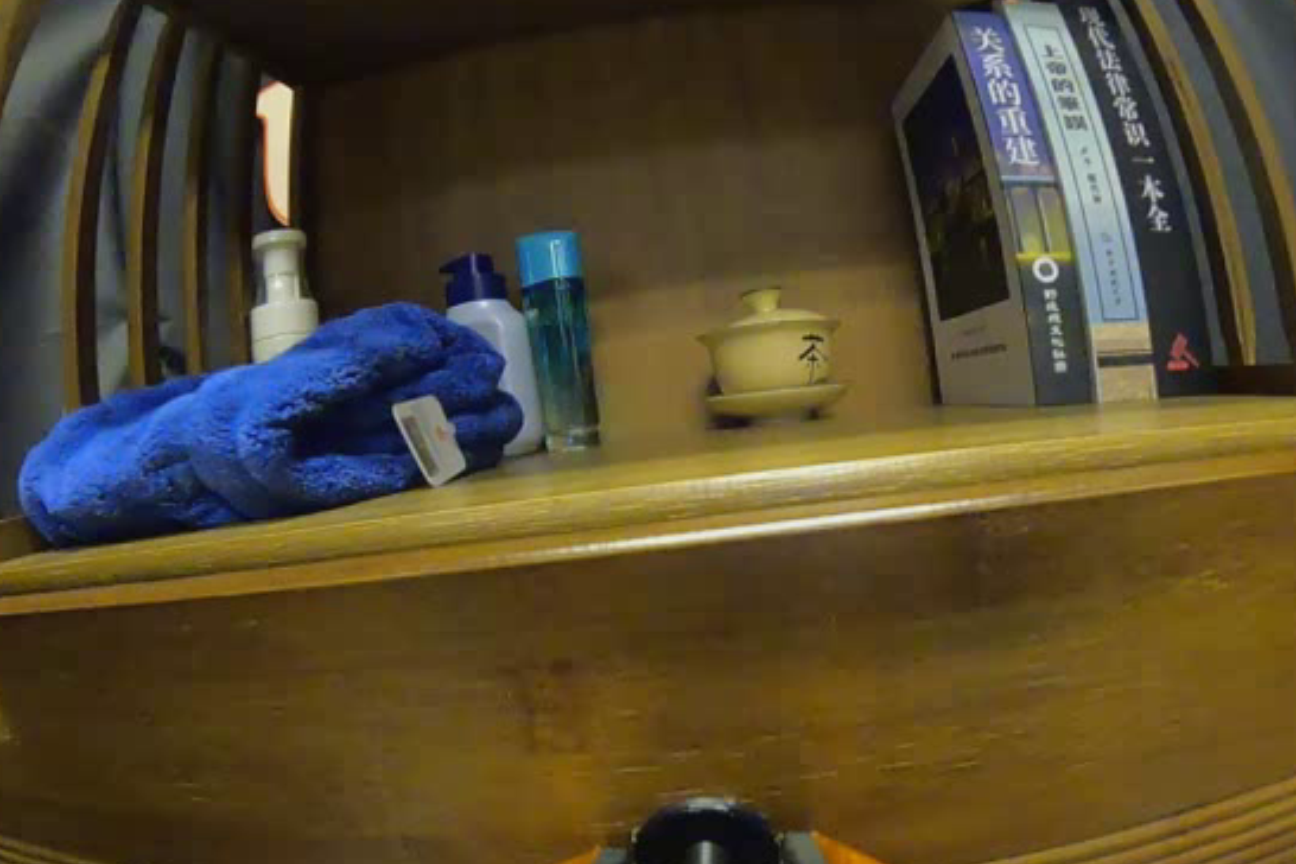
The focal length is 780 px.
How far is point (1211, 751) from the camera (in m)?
0.162
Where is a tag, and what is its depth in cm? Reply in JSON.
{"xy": [428, 430], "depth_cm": 28.9}
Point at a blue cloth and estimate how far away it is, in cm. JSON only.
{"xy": [248, 442], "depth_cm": 20.1}
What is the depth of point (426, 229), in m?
0.508
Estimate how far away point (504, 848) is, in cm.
16.9
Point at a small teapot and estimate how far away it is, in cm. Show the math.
Position in the image: (774, 347)
Edge pixels: (705, 348), (836, 329)
Apparent size = √((836 - 705)² + (348 - 329)²) = 132 px
True size ≈ 7.8 cm
Depth = focal length × true size / apparent size = 780 × 7.8 / 132 = 46.1 cm
